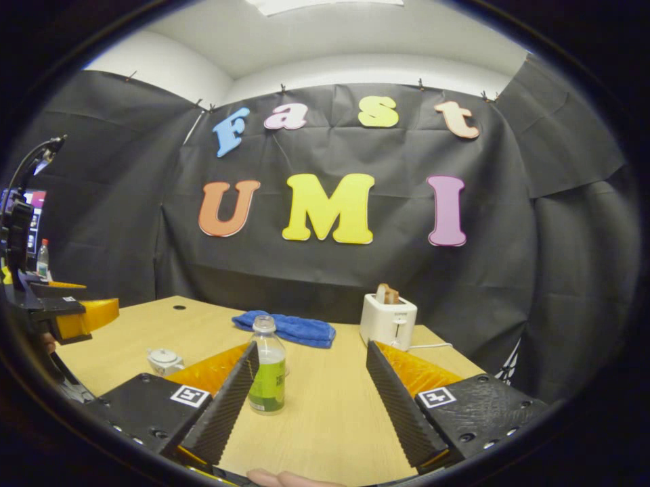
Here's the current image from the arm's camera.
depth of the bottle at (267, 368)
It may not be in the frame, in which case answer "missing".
23.4 centimeters
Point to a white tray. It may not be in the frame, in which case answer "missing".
missing
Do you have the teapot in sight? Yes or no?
Yes
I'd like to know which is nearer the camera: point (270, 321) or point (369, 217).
Point (270, 321)
